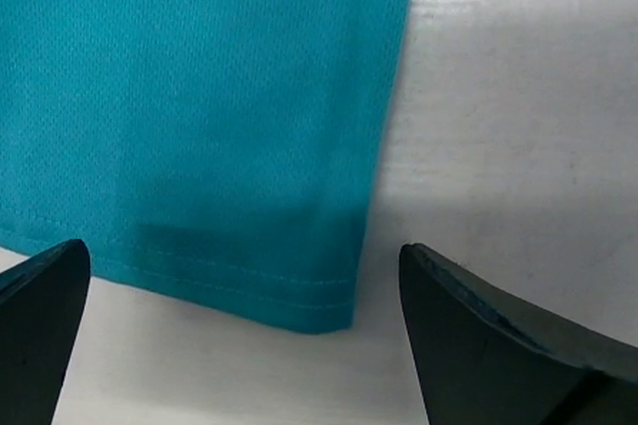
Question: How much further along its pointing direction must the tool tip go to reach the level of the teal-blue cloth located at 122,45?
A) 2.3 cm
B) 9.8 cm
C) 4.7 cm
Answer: C)

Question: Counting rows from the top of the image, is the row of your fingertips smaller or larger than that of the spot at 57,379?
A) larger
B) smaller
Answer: B)

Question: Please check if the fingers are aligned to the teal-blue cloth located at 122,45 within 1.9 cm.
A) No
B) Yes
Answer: A)

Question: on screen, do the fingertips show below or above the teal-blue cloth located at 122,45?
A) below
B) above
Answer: A)

